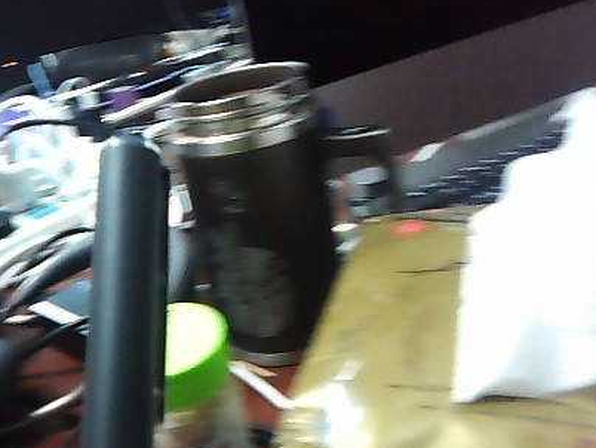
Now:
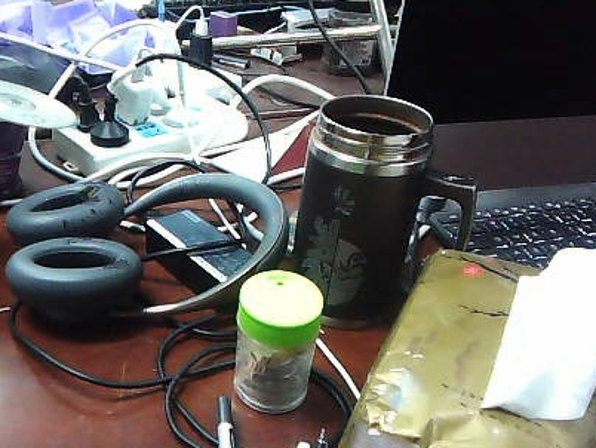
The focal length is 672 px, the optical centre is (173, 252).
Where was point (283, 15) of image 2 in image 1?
[183, 77]
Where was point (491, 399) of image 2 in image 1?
[467, 386]
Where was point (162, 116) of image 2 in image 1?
[55, 194]
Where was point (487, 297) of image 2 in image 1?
[434, 251]
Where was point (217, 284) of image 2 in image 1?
hidden
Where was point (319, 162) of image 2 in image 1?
[190, 159]
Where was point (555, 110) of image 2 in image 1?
[463, 31]
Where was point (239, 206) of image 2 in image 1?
hidden
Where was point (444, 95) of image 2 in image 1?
[322, 48]
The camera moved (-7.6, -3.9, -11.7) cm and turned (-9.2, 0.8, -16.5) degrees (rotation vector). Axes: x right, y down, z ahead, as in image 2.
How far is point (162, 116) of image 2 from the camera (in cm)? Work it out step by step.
In image 1: (55, 194)
Lens distortion: small
Corrected for the turn = (55, 194) rotated by (9.2, -0.8, 16.5) degrees = (79, 50)
Shift in x = 79 - 162 = -83 px
Pixels from centre = 79 - 173 = -94 px
Depth = (focal length × move right - pixels from centre × move ahead) / shift = (672 × (-7.6) - (-94) × (-11.7)) / (-83) = (-5107.2 - 1099.8) / (-83) = -6207 / (-83) = 74.8 cm
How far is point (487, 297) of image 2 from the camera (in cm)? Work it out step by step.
In image 1: (434, 251)
Lens distortion: small
Corrected for the turn = (434, 251) rotated by (9.2, -0.8, 16.5) degrees = (429, 217)
Shift in y = 217 - 297 = -80 px
Pixels from centre = 217 - 252 = -35 px
Depth = (focal length × move down - pixels from centre × move ahead) / shift = (672 × (-3.9) - (-35) × (-11.7)) / (-80) = (-2620.8 - 409.5) / (-80) = -3030.3 / (-80) = 37.9 cm
